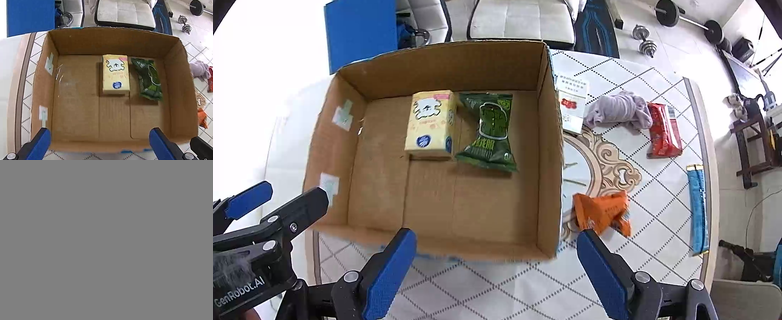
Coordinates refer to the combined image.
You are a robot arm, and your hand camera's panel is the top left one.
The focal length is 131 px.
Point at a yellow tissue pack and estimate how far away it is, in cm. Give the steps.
Pixel: (115, 76)
Edge pixels: (102, 74), (129, 74)
Span in the image = 129 - 102 = 27 px
Actual span ≈ 6.4 cm
Distance = focal length · actual span / span in the image = 131 · 6.4 / 27 = 31.1 cm
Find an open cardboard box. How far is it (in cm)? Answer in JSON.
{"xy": [181, 83], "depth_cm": 28.2}
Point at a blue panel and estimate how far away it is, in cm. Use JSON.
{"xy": [30, 8], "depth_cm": 55.2}
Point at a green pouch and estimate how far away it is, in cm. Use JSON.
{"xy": [148, 79], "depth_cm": 29.9}
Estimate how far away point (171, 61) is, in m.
0.324
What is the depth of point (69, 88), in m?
0.336
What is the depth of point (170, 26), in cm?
115.5
